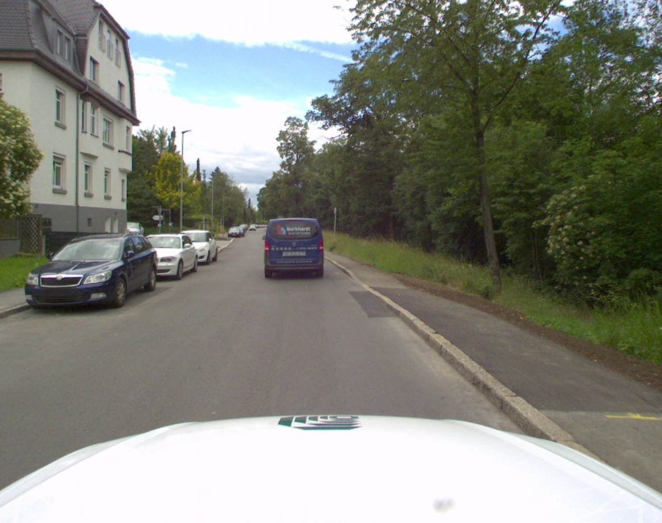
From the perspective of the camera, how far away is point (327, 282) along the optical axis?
45.5 ft

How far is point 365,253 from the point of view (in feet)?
79.8

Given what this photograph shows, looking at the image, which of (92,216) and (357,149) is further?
(357,149)

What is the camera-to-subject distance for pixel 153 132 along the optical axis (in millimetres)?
51859

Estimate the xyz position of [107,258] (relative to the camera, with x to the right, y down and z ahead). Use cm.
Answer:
(-465, -7, 1004)

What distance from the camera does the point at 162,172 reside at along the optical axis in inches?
2016

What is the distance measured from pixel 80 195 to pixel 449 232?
20.7m

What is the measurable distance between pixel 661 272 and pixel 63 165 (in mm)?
26514

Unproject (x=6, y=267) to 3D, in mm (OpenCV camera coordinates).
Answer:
(-9774, 159, 14490)

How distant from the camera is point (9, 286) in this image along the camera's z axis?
11.6 metres

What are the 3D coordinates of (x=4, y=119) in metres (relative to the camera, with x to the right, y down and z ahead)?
(-11.81, -5.04, 17.02)

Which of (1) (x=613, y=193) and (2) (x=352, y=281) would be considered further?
(1) (x=613, y=193)

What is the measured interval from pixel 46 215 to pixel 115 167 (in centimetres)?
1039

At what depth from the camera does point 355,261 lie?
21801 millimetres

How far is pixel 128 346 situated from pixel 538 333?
5529 millimetres

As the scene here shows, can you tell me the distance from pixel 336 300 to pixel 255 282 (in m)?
4.22

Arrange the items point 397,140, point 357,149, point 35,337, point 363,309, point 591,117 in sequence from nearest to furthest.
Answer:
point 35,337
point 363,309
point 591,117
point 397,140
point 357,149

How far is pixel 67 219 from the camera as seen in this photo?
83.4 feet

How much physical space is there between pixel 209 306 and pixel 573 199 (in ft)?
46.5

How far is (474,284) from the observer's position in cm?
1609

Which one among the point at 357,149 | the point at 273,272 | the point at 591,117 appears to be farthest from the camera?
the point at 357,149

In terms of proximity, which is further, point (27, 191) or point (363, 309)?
point (27, 191)

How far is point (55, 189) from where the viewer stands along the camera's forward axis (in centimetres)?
2385
